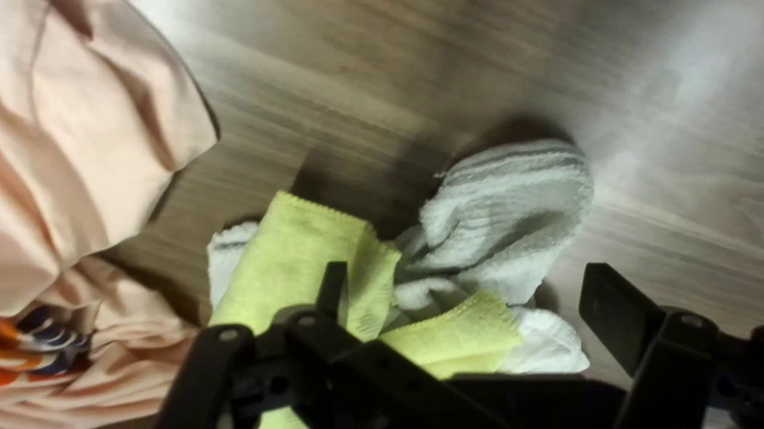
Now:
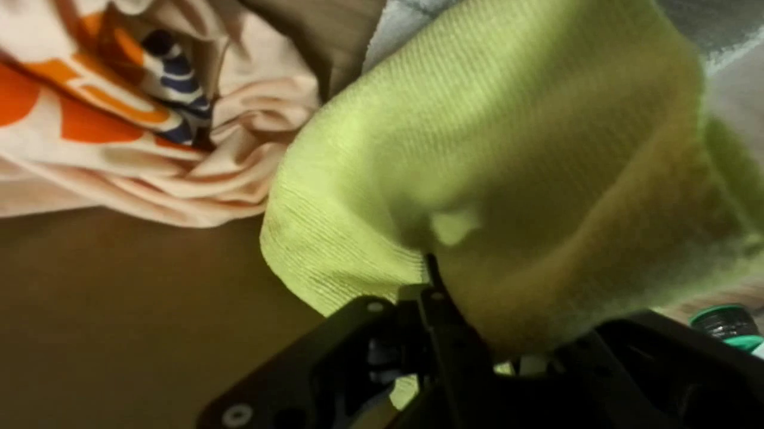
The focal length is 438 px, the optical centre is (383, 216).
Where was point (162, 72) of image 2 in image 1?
[33, 340]
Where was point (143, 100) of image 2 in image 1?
[16, 359]
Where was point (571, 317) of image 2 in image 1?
on the gripper
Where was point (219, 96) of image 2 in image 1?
[97, 330]
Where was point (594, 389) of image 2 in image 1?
on the gripper
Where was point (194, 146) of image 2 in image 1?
[68, 372]
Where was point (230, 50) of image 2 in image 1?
[104, 305]
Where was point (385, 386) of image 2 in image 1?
on the gripper
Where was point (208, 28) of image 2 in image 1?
[82, 298]
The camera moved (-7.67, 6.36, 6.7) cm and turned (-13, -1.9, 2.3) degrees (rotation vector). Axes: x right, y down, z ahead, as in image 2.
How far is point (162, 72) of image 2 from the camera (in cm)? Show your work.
Match in image 1: (33, 340)
Lens distortion: small
Corrected for the turn = (33, 340) rotated by (13, 1.9, -2.3) degrees = (72, 248)
Parallax in y = 248 - 72 = 176 px
Pixels from centre = 248 - 216 = 32 px
Depth = (focal length * move down - pixels from centre * move ahead) / parallax = (438 * 6.36 - 32 * 6.7) / 176 = (2785.68 - 214.4) / 176 = 2571.28 / 176 = 14.6 cm
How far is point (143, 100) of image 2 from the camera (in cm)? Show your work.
Match in image 1: (16, 359)
Lens distortion: small
Corrected for the turn = (16, 359) rotated by (13, 1.9, -2.3) degrees = (60, 266)
Parallax in y = 266 - 100 = 166 px
Pixels from centre = 266 - 216 = 50 px
Depth = (focal length * move down - pixels from centre * move ahead) / parallax = (438 * 6.36 - 50 * 6.7) / 166 = (2785.68 - 335) / 166 = 2450.68 / 166 = 14.8 cm
